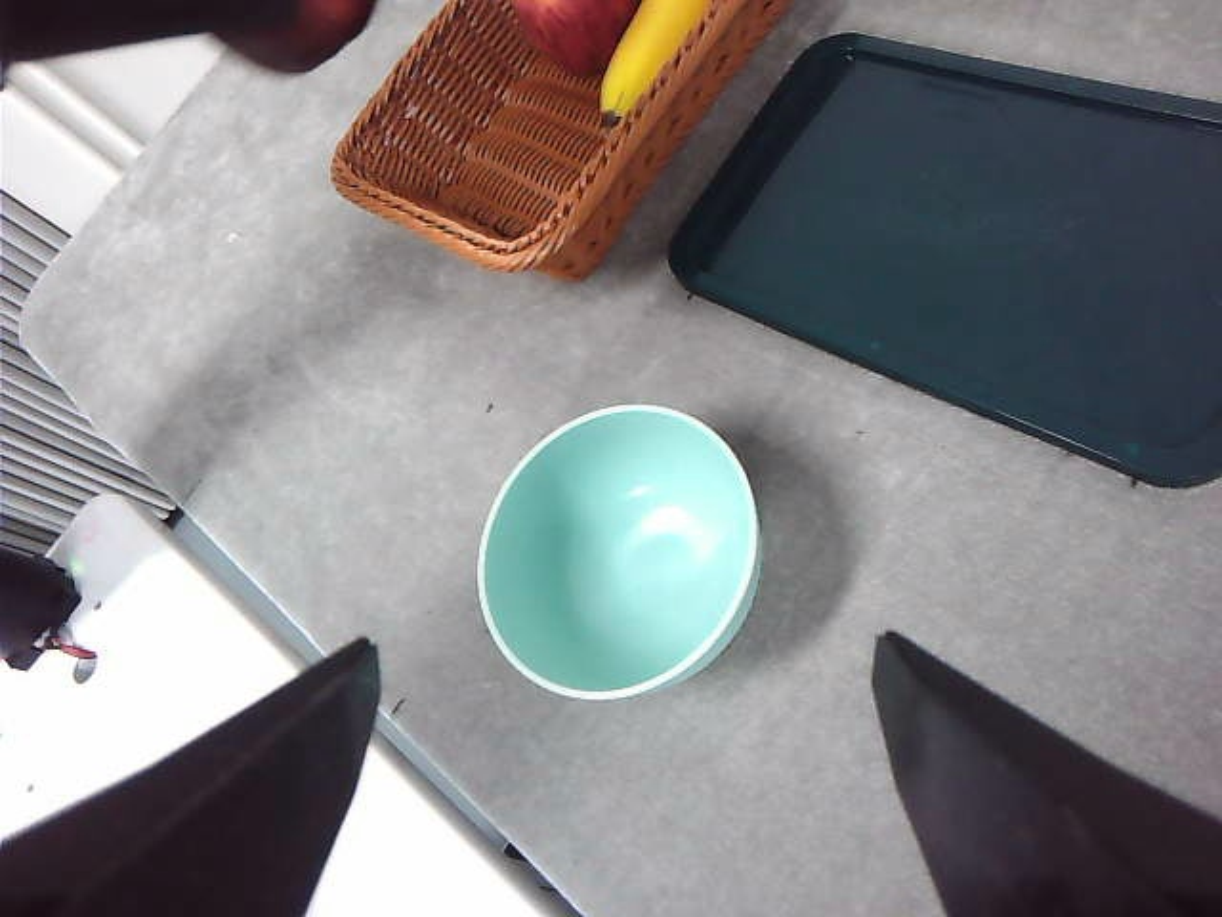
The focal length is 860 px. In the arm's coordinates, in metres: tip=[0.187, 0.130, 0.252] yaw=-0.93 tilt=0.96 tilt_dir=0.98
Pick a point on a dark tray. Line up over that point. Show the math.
Dark tray: pixel (995, 234)
Going straight down, the gripper lands at: (903, 830)
Error right in the picture ≈ 0.076 m
Error up in the picture ≈ 0.235 m
Picture right, in the arm's axes = (cos(yaw), sin(yaw)) = (cos(-0.93), sin(-0.93)) = (0.598, -0.802)
Picture up, in the arm's axes = (-sin(yaw), cos(yaw)) = (0.802, 0.598)
Move = error right × picture right + error up × picture up = 0.076 × (0.598, -0.802) + 0.235 × (0.802, 0.598) = (0.234, 0.080) m
New position = tip + move = (0.187, 0.130) + (0.234, 0.080) = (0.421, 0.210) m
Distance to move = √(0.234² + 0.080²) = 0.247 m
Lined up already (within 0.02 m)? 0.247 ≥ 0.02, so no
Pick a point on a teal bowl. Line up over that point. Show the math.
Teal bowl: pixel (621, 533)
Going straight down, the gripper lands at: (903, 830)
Error right in the picture ≈ -0.099 m
Error up in the picture ≈ 0.120 m
Picture right, in the arm's axes = (cos(yaw), sin(yaw)) = (cos(-0.93), sin(-0.93)) = (0.598, -0.802)
Picture up, in the arm's axes = (-sin(yaw), cos(yaw)) = (0.802, 0.598)
Move = error right × picture right + error up × picture up = -0.099 × (0.598, -0.802) + 0.120 × (0.802, 0.598) = (0.037, 0.151) m
New position = tip + move = (0.187, 0.130) + (0.037, 0.151) = (0.224, 0.281) m
Distance to move = √(0.037² + 0.151²) = 0.155 m
Lined up already (within 0.02 m)? 0.155 ≥ 0.02, so no
